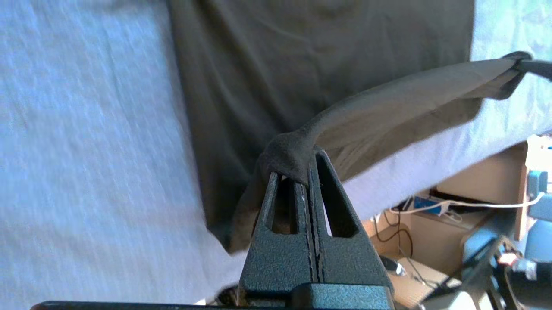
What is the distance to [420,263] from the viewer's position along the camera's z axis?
4.730 feet

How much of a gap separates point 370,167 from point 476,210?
134.2 cm

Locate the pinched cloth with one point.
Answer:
[286, 157]

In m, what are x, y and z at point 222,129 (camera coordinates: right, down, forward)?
(-0.041, -0.023, 0.211)

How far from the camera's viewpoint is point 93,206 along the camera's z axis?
6.65 inches

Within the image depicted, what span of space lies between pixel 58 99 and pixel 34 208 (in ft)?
0.20

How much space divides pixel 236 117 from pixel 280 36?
7.9 cm

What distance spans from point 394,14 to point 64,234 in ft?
1.22

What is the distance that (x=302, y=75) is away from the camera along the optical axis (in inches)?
9.94

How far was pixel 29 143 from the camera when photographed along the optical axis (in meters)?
0.15

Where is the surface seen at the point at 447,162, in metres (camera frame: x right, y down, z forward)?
(0.304, 0.005, 0.497)

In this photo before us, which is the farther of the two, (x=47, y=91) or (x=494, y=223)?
(x=494, y=223)

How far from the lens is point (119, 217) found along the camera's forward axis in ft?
0.59

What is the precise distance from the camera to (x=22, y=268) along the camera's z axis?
15.9 cm

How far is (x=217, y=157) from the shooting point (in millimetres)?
213

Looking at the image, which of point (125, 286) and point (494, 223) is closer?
point (125, 286)

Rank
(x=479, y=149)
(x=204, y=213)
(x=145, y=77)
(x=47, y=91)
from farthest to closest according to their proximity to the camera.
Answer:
(x=479, y=149) > (x=204, y=213) > (x=145, y=77) > (x=47, y=91)

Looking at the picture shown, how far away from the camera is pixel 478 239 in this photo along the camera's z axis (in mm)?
1201
